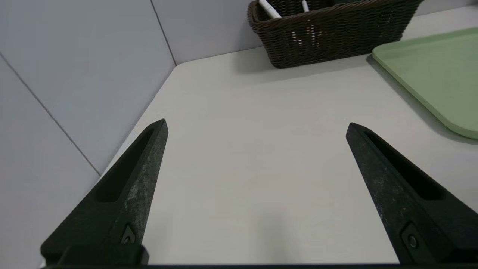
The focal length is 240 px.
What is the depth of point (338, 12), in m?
0.375
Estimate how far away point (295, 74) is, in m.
0.447
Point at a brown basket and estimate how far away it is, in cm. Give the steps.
Location: (328, 35)
Endpoints: (257, 34), (402, 34)
Span in the image = 402 − 257 = 145 px
Real span ≈ 25.2 cm
Distance = focal length × real span / span in the image = 240 × 25.2 / 145 = 41.7 cm
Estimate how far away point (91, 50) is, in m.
0.360
